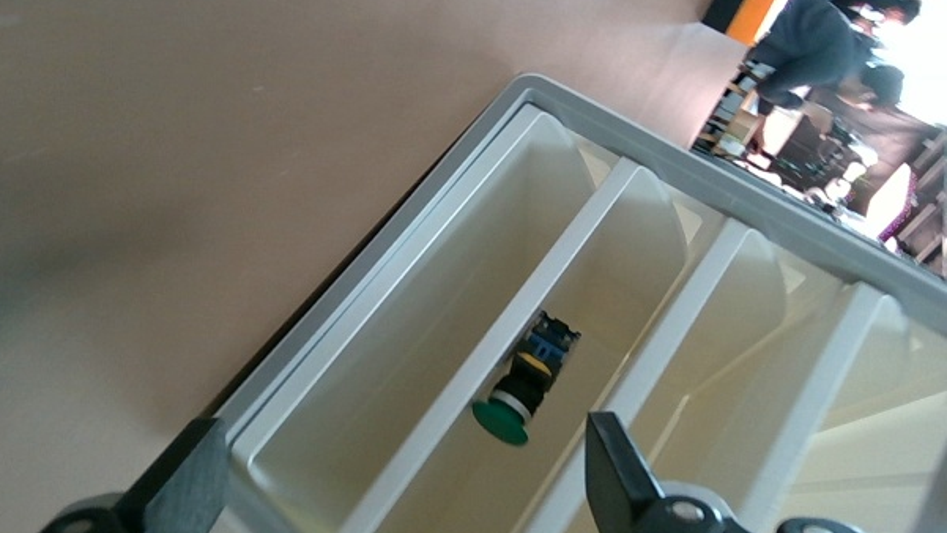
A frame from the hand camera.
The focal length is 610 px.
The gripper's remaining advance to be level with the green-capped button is 7.4 inches.
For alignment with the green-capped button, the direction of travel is right.
